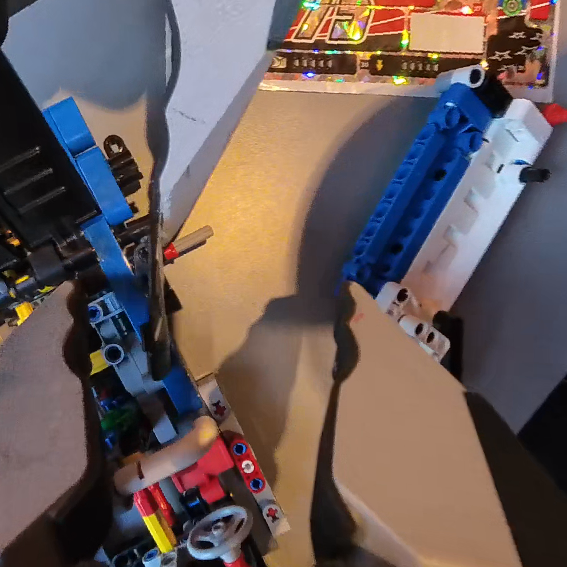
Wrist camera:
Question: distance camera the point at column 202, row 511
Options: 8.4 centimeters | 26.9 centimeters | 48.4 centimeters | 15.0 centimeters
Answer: 15.0 centimeters

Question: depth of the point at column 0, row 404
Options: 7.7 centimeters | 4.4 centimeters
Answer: 7.7 centimeters

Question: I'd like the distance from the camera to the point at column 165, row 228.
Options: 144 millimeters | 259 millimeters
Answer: 144 millimeters

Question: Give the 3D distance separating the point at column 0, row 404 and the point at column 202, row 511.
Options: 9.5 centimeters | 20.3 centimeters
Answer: 9.5 centimeters

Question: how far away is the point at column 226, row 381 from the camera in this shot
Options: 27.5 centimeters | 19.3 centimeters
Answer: 19.3 centimeters

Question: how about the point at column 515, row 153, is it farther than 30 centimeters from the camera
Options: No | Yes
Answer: No

